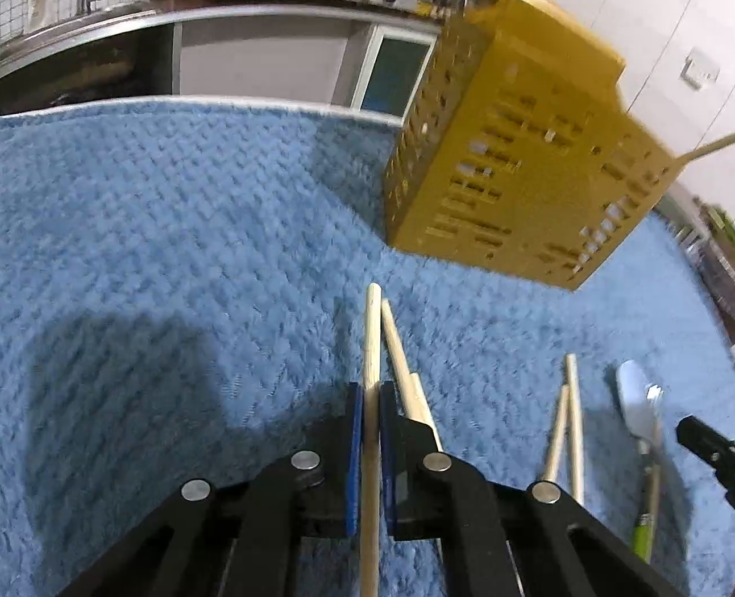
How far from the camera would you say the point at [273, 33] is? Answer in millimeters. 738 millimeters.
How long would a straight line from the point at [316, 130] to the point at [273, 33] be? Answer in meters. 0.795 meters.
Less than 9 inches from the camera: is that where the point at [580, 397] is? Yep.
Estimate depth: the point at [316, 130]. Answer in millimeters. 257 millimeters.
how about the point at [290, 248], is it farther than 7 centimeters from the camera Yep.
